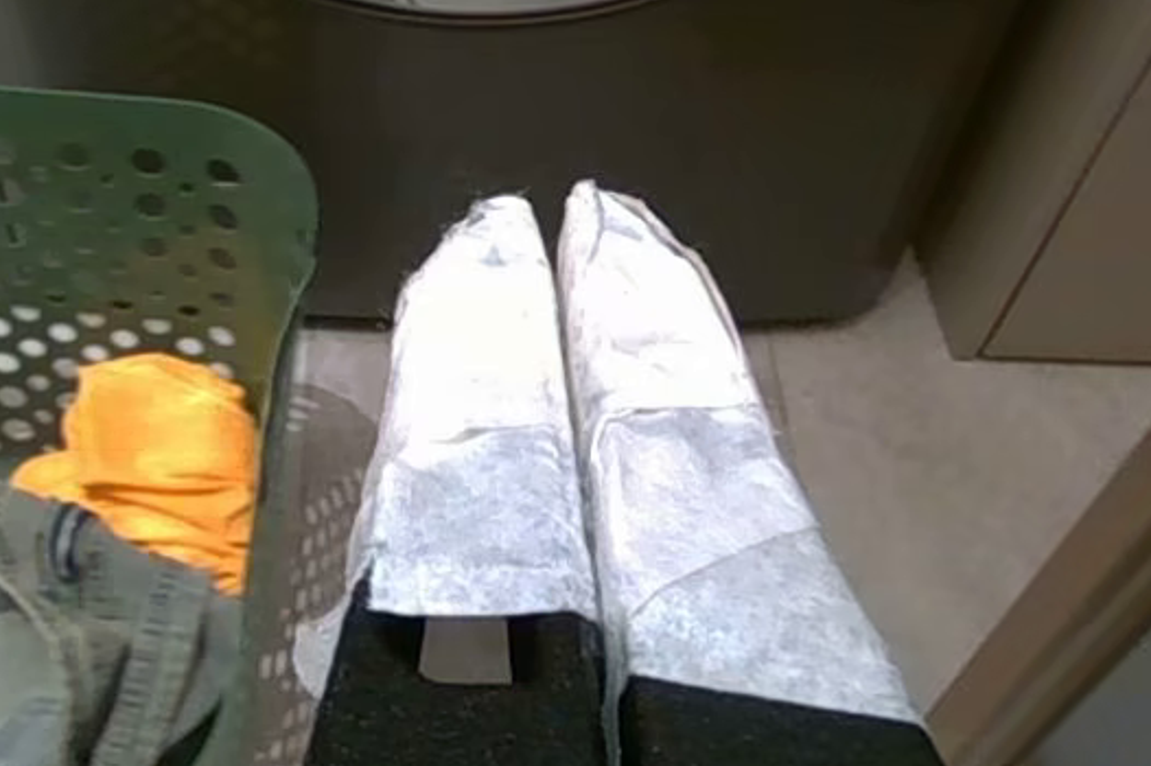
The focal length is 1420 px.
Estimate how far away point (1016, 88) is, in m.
0.905
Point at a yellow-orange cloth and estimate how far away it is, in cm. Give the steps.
Location: (152, 462)
Edges: (125, 536), (208, 370)
Size in the image = sqrt((208 - 125)**2 + (536 - 370)**2) = 186 px
Physical size ~ 10.8 cm
Distance = focal length * physical size / size in the image = 1420 * 10.8 / 186 = 82.5 cm
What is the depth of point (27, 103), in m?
0.729
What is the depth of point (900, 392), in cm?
101.2
